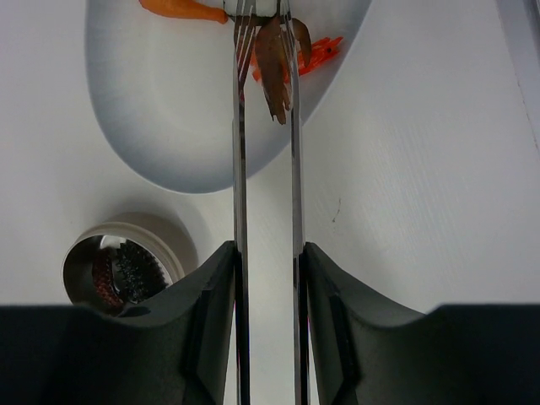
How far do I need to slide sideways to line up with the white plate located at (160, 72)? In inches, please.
left 3.7 inches
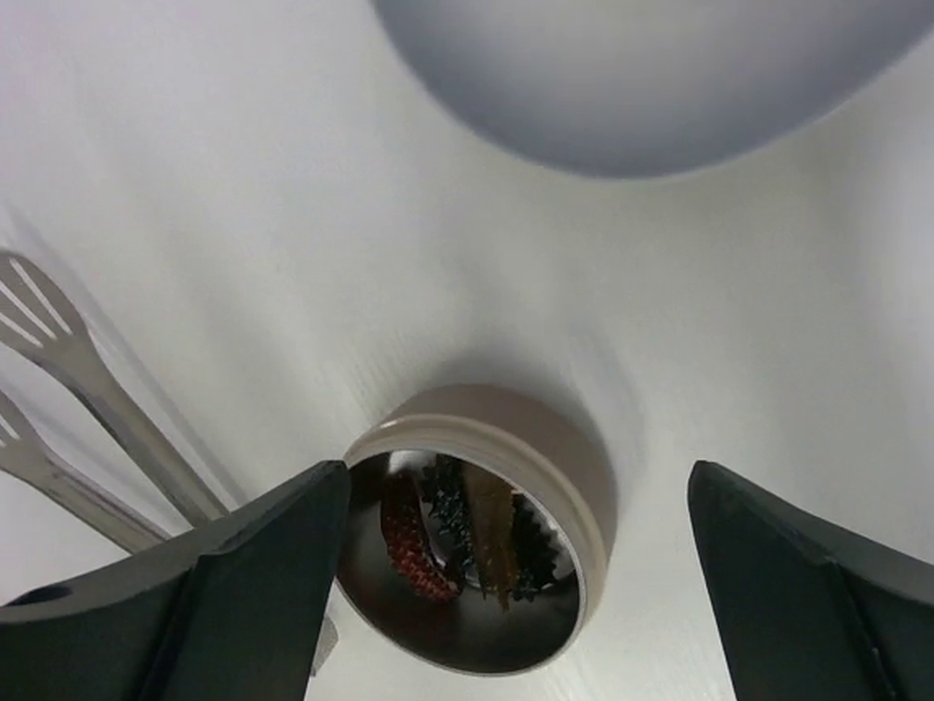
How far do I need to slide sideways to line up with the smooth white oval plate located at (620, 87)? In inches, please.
right 1.2 inches
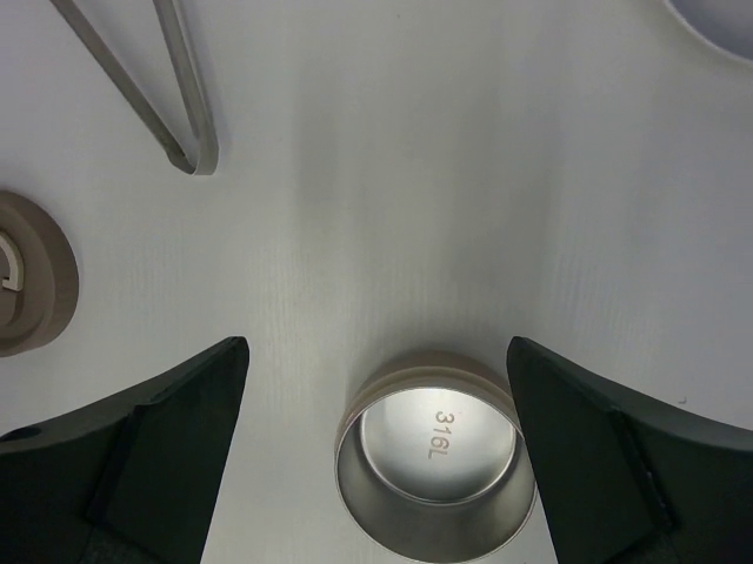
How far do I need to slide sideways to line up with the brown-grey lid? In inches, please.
left 9.0 inches
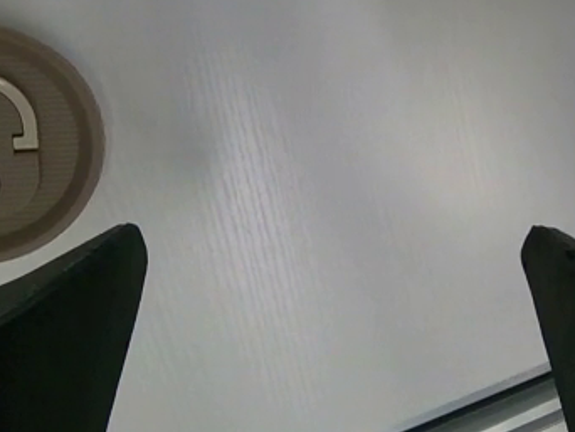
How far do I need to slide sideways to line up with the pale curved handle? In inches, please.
left 6.1 inches
